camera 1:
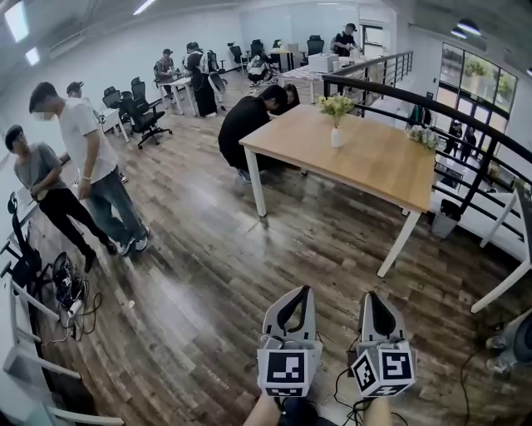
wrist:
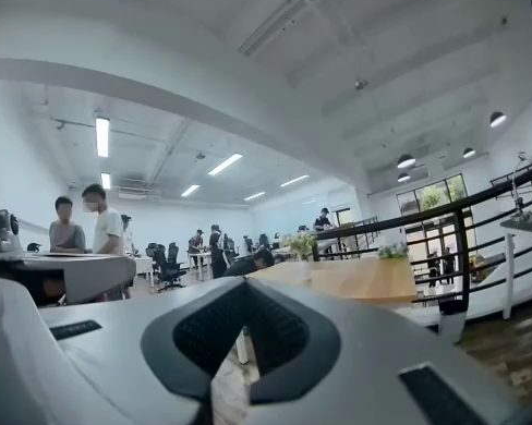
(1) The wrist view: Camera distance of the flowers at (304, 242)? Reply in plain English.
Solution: The z-distance from the camera to the flowers at (304, 242) is 105 cm.
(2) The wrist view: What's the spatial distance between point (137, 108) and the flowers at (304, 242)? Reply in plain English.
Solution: Taking depth into account, point (137, 108) and the flowers at (304, 242) are 306 cm apart.
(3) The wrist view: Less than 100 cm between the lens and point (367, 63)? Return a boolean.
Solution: False
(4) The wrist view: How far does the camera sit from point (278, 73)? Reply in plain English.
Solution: From the lens, point (278, 73) is about 204 cm away.
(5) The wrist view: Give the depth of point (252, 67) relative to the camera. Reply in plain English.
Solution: Point (252, 67) has a depth from the camera of 156 cm.
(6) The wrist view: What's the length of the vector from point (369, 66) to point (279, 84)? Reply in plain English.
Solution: Between point (369, 66) and point (279, 84), the distance is 177 cm.
